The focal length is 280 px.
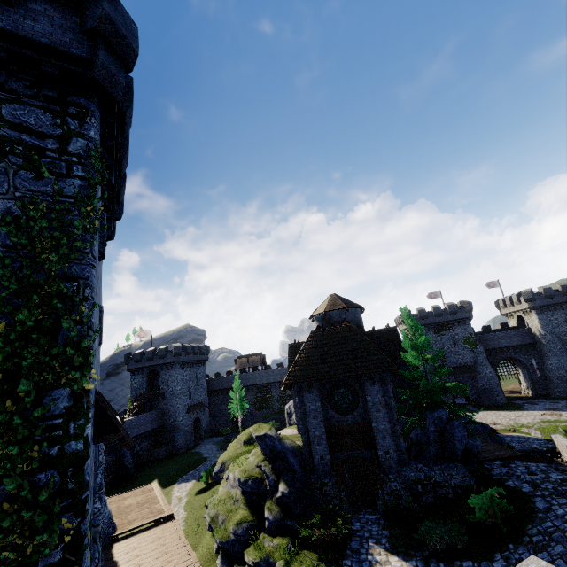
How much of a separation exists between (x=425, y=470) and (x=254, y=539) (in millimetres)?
9973

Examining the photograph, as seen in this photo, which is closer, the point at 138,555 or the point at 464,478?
the point at 138,555

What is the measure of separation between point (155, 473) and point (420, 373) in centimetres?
3659

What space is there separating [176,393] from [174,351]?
283 inches

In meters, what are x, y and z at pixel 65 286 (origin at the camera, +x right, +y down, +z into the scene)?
(-4.81, 0.07, 6.25)

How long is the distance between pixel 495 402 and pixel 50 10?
2422 inches

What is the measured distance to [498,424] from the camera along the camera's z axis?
34.8m

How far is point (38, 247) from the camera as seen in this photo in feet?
20.3

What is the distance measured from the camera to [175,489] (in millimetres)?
30625

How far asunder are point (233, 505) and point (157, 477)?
959 inches

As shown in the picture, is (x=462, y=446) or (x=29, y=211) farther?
(x=462, y=446)

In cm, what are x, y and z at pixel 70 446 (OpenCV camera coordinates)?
(-422, 322, 561)

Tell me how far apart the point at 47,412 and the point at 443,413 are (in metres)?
18.6

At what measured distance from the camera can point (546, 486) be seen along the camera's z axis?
1329 cm

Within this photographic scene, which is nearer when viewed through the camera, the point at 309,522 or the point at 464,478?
the point at 309,522

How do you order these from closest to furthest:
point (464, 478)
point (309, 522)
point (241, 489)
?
point (309, 522)
point (464, 478)
point (241, 489)

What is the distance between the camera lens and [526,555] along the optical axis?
10.9m

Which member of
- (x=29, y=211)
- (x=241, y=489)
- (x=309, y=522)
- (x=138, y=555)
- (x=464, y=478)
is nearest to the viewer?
(x=29, y=211)

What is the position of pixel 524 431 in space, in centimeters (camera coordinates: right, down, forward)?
(2671, 1638, 3148)

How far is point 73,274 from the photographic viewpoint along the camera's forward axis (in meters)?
6.47

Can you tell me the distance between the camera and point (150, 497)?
14609 mm

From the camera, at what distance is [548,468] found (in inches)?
585

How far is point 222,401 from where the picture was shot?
60.8 metres
